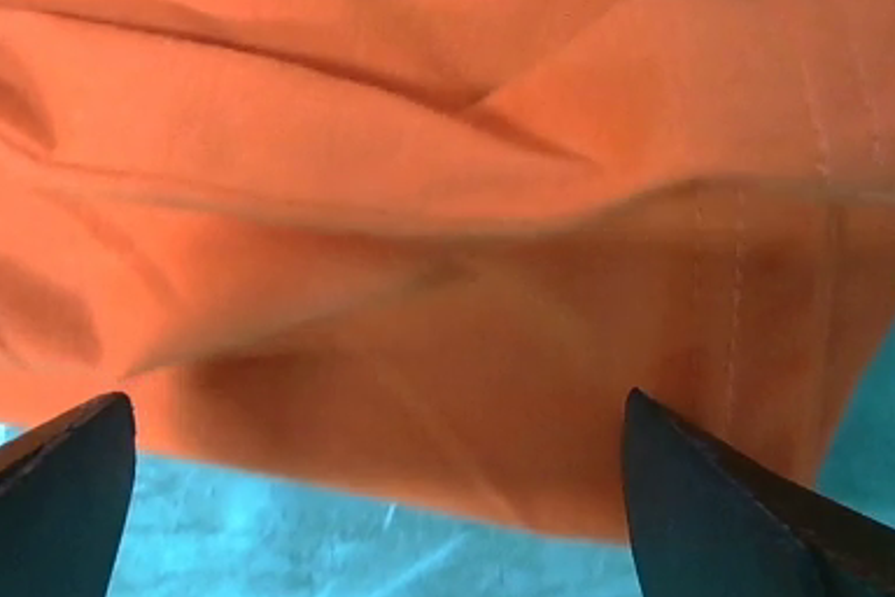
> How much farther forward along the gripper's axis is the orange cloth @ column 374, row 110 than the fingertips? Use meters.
About 0.032 m.
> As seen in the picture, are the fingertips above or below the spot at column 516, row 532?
Above.
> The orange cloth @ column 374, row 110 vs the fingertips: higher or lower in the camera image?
Higher.
